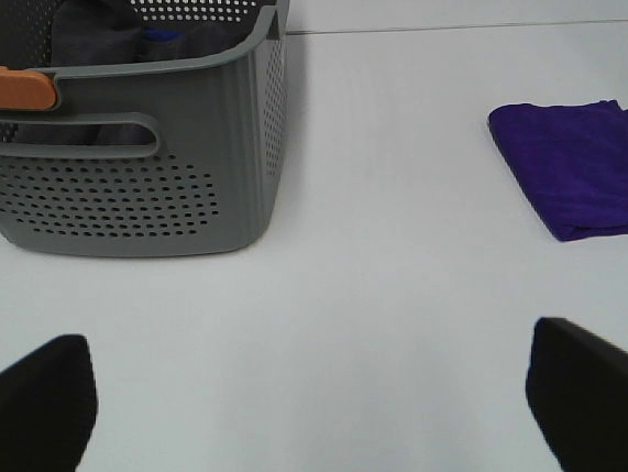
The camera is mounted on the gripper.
**Question:** Quick one: the towel at 588,163 nearer the lens than point 321,421? Yes or no?
**Answer:** no

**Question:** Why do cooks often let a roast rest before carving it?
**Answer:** Resting helps the meat hold on to its juices when it is cut.

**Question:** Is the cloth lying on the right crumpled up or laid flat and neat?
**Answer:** It is lying flat and neat.

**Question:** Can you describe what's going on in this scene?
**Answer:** A grey plastic basket with small holes in its sides sits on a white surface, holding dark fabric items. A piece of purple cloth lies off to the right. Two dark gripper tips poke in at the lower corners of the view.

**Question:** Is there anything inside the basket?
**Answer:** Yes, some dark fabric.

